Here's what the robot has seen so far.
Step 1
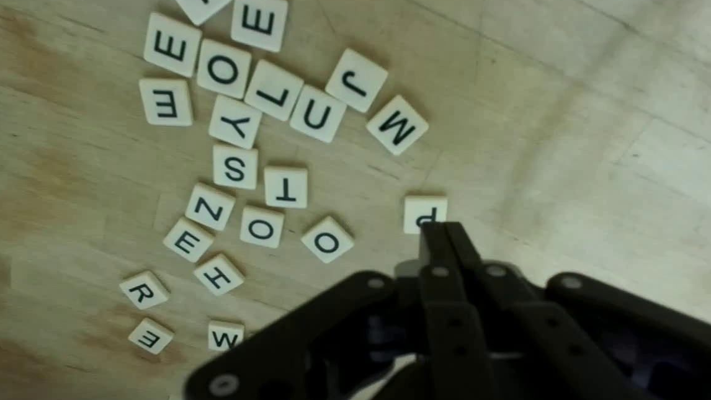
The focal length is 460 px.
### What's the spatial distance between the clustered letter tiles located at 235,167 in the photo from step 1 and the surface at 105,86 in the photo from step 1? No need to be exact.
Roughly 60 millimetres.

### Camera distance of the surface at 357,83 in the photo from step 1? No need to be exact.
Roughly 176 millimetres.

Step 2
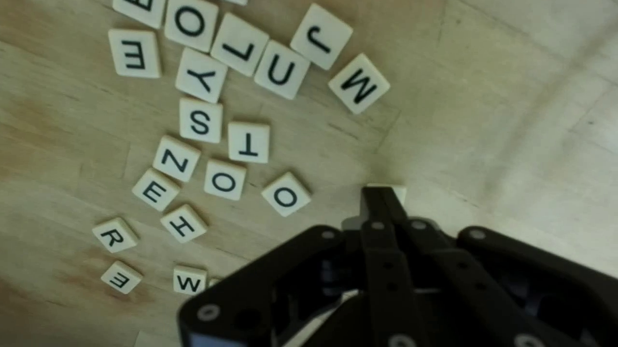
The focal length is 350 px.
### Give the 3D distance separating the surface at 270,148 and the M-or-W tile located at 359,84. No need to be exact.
Roughly 51 millimetres.

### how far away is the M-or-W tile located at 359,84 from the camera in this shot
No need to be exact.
Roughly 145 millimetres.

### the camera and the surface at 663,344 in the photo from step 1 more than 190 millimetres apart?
No.

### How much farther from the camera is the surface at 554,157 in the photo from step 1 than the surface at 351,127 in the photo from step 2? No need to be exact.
31 millimetres.

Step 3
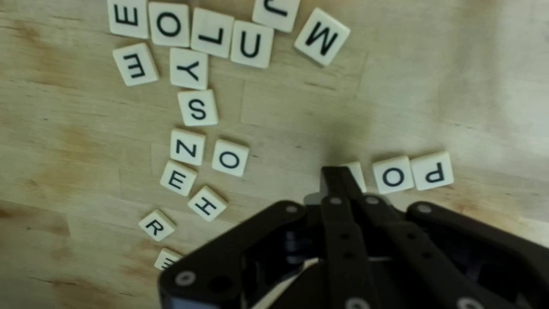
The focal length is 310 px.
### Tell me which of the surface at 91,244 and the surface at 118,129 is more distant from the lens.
The surface at 91,244.

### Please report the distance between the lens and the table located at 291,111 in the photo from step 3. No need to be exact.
Roughly 163 millimetres.

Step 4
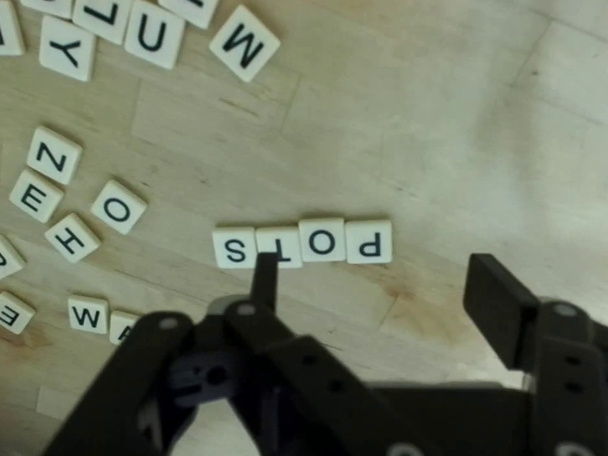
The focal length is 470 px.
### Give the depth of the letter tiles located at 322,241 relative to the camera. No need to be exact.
Roughly 198 millimetres.

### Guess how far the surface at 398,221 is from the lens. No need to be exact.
Roughly 195 millimetres.

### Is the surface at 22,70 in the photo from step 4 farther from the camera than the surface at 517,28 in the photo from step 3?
Yes.

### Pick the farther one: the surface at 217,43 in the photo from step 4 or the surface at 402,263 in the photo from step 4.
The surface at 402,263 in the photo from step 4.

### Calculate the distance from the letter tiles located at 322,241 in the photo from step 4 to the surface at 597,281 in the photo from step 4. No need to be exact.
Roughly 113 millimetres.

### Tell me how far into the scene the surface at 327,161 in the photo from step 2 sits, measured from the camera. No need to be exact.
Roughly 168 millimetres.

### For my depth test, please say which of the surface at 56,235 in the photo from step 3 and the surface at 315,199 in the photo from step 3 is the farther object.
The surface at 56,235 in the photo from step 3.

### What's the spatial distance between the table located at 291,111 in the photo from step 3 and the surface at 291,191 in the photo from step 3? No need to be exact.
Roughly 50 millimetres.

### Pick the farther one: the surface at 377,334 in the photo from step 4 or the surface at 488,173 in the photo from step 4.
The surface at 377,334 in the photo from step 4.

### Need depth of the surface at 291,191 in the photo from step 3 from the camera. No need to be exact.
Roughly 185 millimetres.

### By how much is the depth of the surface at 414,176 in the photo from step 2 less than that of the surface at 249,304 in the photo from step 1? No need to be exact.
71 millimetres.

